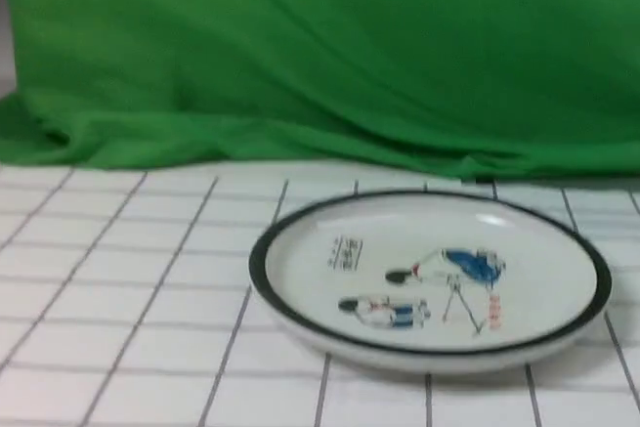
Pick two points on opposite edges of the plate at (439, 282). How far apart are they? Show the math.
True size ≈ 18.2 cm
Opposite edges: (250, 272), (609, 292)
Size in the image = sqrt((609 - 250)^2 + (292 - 272)^2) = 360 px
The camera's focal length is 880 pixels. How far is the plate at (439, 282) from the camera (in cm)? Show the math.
Depth = focal length * true size / size in the image = 880 * 18.2 / 360 = 44.5 cm
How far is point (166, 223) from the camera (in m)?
0.54
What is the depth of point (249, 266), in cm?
44.7
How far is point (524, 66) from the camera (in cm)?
63.6
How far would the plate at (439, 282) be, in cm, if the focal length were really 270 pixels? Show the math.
Depth = focal length * true size / size in the image = 270 * 18.2 / 360 = 13.7 cm
